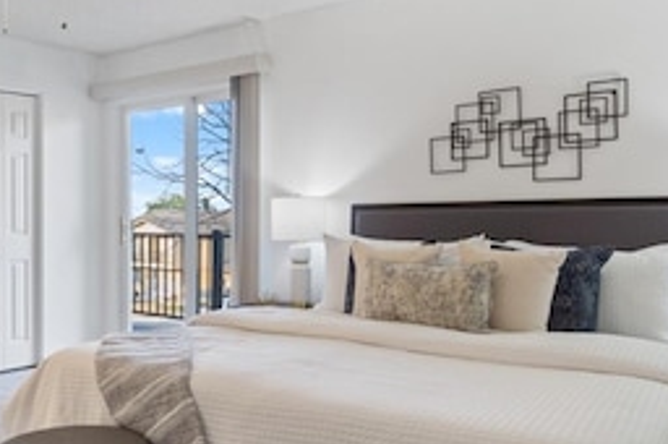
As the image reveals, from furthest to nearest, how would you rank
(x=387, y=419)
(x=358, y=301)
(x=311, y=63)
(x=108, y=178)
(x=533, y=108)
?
1. (x=108, y=178)
2. (x=311, y=63)
3. (x=533, y=108)
4. (x=358, y=301)
5. (x=387, y=419)

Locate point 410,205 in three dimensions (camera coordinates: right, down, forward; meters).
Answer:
(0.42, -0.10, 4.26)

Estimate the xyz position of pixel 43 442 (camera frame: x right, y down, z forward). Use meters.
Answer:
(-0.86, 0.65, 1.98)

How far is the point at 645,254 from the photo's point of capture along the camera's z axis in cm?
316

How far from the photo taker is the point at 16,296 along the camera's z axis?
17.2 ft

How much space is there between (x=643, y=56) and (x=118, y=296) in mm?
4124

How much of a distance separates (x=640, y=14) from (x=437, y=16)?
1065 millimetres

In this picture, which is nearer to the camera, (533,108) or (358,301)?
(358,301)

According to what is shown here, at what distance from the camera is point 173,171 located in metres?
5.68

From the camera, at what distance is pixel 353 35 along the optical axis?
4.57 metres

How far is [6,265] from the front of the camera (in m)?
5.17

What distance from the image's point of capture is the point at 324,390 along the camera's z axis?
1989mm

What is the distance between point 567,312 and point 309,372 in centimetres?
128

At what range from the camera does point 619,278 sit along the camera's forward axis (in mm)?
3083

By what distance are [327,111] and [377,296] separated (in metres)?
1.85

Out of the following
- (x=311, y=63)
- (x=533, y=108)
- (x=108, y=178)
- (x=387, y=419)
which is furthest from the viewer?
(x=108, y=178)

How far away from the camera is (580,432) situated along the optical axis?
5.49 ft

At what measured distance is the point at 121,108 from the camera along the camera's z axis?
230 inches

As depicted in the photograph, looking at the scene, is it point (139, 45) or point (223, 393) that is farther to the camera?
point (139, 45)

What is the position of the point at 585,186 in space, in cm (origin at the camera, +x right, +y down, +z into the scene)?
(123, -17, 381)

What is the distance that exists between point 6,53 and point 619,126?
415cm

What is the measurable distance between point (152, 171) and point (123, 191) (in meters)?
0.30

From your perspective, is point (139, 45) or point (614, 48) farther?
point (139, 45)
